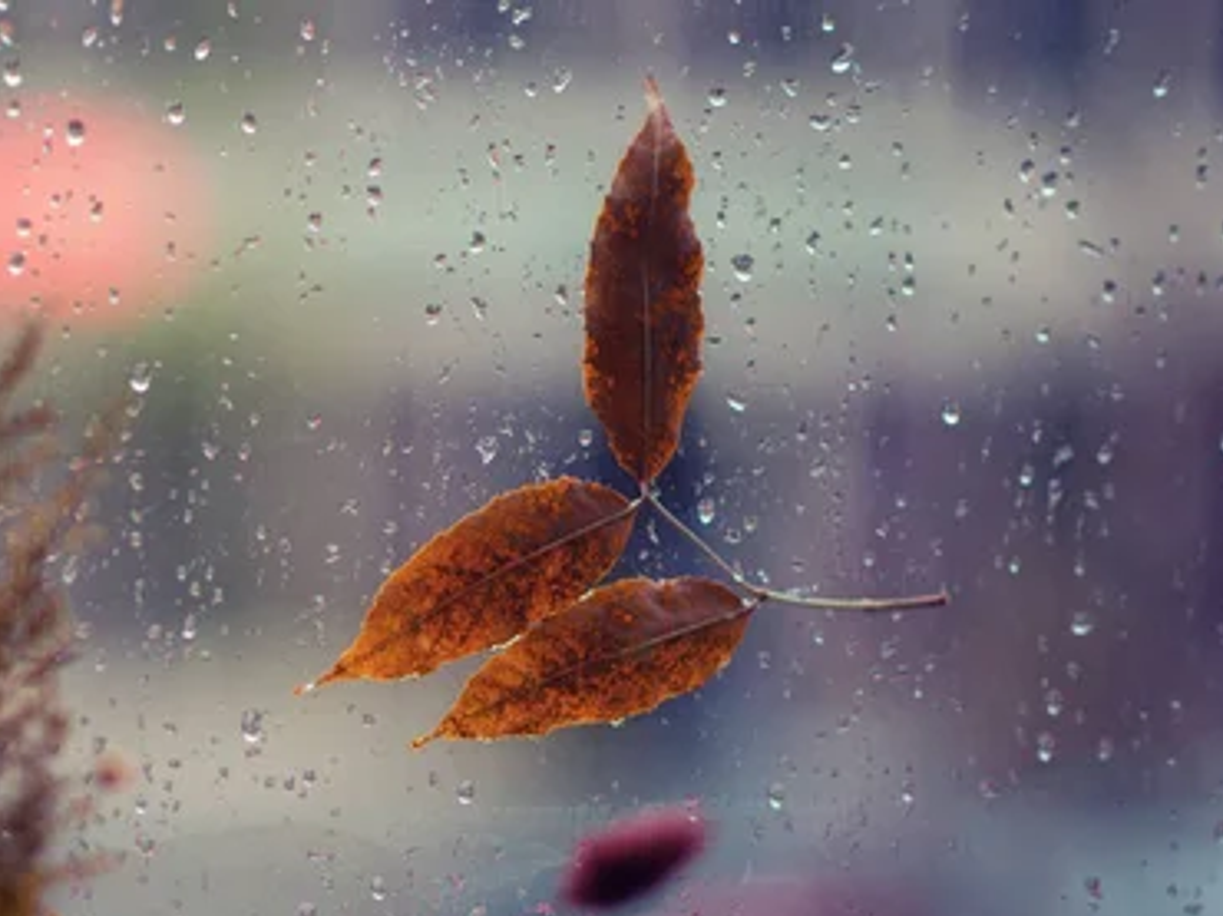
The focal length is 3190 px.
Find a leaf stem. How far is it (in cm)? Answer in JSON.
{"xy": [788, 596], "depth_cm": 56.1}
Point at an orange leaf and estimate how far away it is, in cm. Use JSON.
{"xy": [646, 299], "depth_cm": 53.1}
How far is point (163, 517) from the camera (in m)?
0.541
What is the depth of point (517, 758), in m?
0.557
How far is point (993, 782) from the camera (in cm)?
57.9
